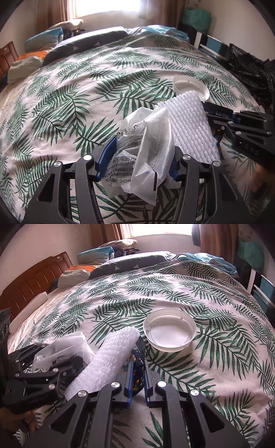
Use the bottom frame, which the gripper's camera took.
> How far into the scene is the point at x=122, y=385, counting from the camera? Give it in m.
about 0.081 m
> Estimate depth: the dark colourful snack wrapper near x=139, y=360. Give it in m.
about 0.120 m
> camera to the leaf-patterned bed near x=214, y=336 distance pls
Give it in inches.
about 6.0 in
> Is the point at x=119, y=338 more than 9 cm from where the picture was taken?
yes
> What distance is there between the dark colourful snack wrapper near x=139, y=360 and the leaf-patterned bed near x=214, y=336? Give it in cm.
about 14.4 cm
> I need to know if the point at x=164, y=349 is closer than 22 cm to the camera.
yes
